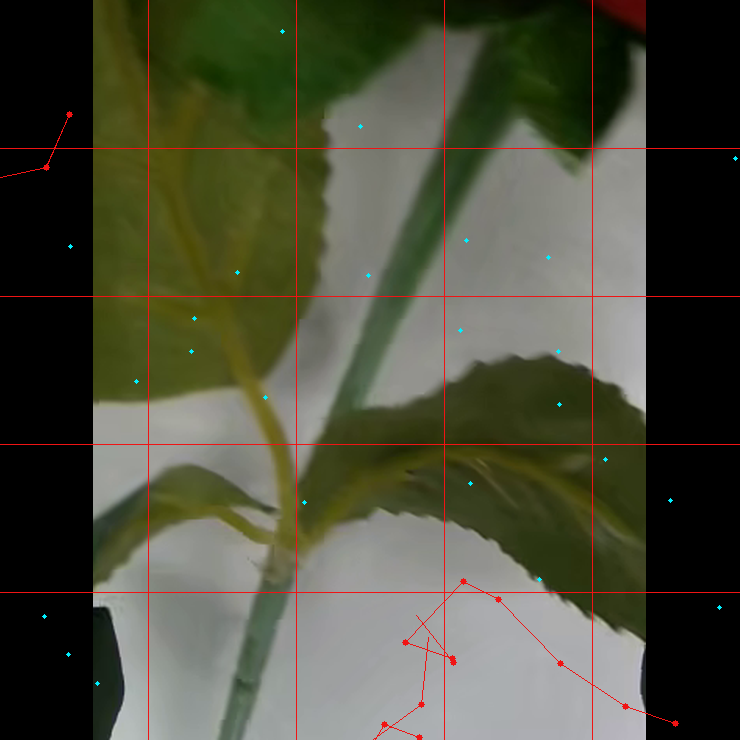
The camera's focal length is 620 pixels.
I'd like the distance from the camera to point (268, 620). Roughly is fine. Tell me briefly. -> Roughly 0.13 meters.
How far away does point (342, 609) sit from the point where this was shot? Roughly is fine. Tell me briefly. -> Depth: 0.13 meters.
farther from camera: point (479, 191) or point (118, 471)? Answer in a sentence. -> Point (118, 471) is the more distant one.
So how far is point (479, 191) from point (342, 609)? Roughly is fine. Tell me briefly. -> Estimated: 0.09 meters.
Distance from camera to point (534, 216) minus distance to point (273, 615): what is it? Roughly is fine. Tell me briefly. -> Roughly -0.04 meters.
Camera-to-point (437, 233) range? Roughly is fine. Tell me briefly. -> Looks like 0.09 meters.
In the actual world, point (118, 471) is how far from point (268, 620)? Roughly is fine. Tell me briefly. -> Approximately 0.05 meters.
